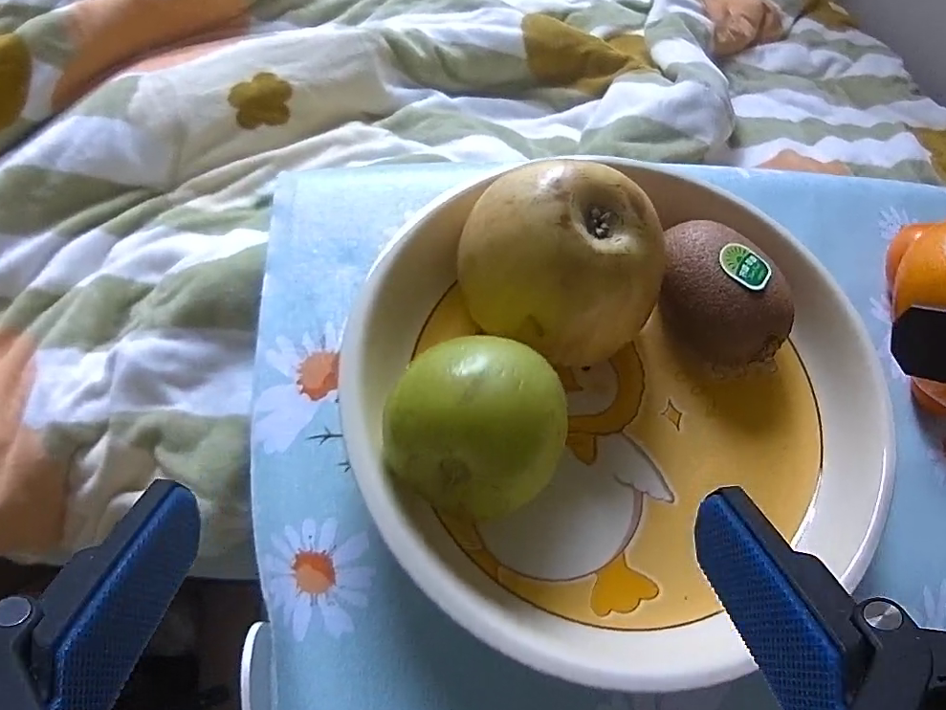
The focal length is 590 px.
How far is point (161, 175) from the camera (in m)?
0.53
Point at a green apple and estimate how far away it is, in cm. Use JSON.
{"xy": [473, 426], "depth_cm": 15.0}
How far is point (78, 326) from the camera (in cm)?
42.6
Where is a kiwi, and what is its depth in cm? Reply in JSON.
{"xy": [733, 326], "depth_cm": 19.2}
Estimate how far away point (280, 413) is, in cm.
20.2
